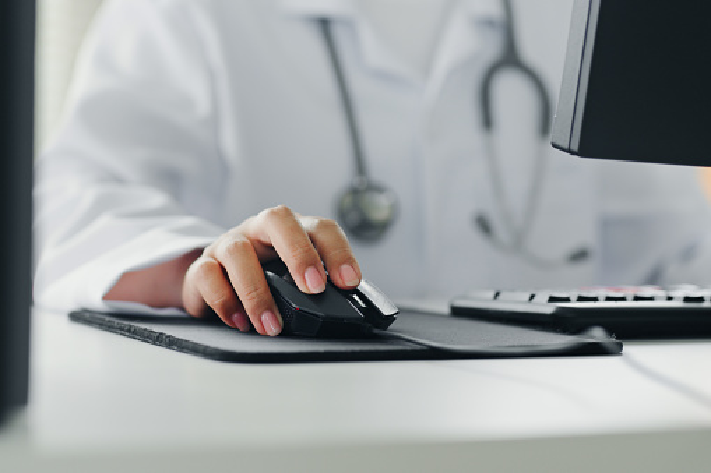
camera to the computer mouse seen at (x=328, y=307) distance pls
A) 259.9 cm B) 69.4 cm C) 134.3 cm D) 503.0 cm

B)

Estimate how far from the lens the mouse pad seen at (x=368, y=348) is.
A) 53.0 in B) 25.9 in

B)

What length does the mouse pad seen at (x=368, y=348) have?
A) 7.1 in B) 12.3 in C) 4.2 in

B)

